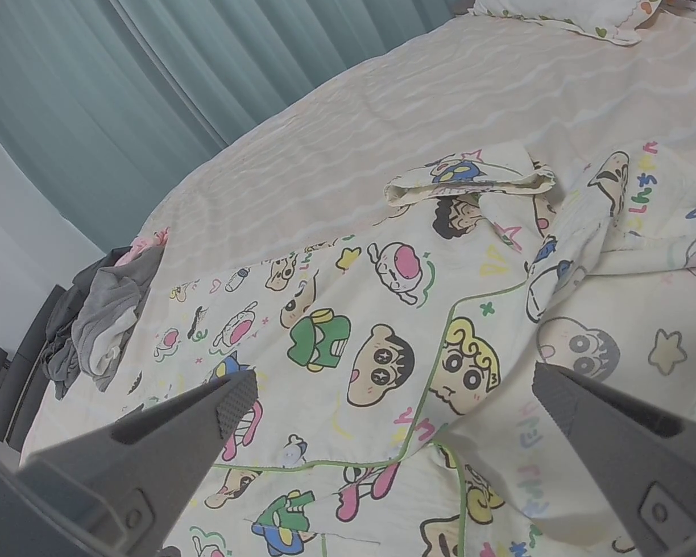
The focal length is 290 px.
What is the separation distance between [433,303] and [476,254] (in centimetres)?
4.3

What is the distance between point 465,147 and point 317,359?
250 mm

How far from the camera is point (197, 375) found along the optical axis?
28.5 cm

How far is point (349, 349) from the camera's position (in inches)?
8.10

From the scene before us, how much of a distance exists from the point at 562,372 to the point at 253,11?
5.111 ft

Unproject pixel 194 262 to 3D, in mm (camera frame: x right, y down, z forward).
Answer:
(-274, -21, 501)

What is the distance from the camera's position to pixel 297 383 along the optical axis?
0.21 meters

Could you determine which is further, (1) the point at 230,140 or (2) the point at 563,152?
(1) the point at 230,140

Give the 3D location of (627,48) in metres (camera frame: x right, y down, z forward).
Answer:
(0.376, -0.297, 0.209)

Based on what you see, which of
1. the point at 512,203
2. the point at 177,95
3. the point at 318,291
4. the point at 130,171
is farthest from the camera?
the point at 130,171

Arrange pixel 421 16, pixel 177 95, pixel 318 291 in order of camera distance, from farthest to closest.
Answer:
pixel 177 95
pixel 421 16
pixel 318 291

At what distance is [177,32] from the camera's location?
1.00 m

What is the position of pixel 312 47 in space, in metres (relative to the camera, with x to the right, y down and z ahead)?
(-0.193, -1.028, 1.086)

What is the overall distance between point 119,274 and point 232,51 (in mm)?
1164

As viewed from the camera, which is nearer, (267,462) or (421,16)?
(267,462)

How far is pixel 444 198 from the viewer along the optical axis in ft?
0.70

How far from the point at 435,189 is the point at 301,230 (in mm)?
185

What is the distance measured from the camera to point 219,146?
1.44 meters

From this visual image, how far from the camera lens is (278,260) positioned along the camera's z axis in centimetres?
32.1

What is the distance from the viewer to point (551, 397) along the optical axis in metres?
0.08

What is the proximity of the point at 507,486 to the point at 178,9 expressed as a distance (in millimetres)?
1763

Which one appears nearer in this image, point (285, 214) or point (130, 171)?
point (285, 214)

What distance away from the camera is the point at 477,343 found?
0.14m
